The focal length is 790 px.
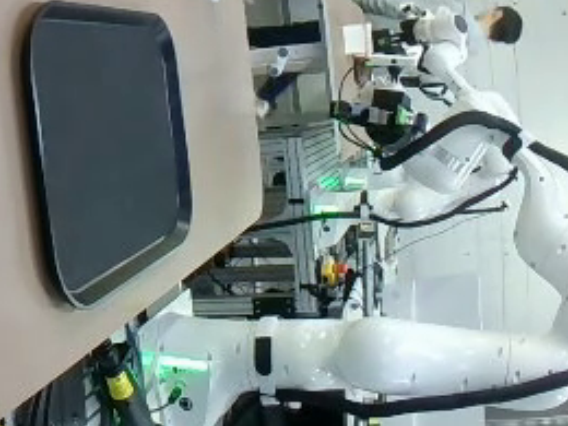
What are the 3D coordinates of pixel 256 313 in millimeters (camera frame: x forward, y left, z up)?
(2761, 91, -351)

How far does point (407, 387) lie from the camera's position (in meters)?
1.11

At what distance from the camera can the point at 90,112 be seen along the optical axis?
0.70 metres

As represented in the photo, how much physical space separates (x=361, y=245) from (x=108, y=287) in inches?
97.89

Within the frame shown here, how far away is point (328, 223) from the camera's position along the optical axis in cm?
287.2

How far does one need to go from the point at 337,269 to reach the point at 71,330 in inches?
90.08

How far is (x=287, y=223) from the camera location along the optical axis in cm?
267.4

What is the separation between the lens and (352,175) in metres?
3.23

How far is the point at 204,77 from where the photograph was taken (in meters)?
1.06

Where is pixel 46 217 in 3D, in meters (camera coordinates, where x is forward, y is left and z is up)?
(0.599, 0.184, -0.004)

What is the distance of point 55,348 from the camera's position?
627 mm

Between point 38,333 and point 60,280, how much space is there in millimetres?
46

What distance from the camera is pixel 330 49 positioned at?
2487 mm

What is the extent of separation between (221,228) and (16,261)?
538mm

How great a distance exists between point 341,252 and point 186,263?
6.791 feet

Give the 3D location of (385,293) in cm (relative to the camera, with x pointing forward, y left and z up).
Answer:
(325.7, -42.4, -33.2)

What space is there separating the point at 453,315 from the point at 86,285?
235.3 cm

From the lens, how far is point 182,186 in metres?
0.92
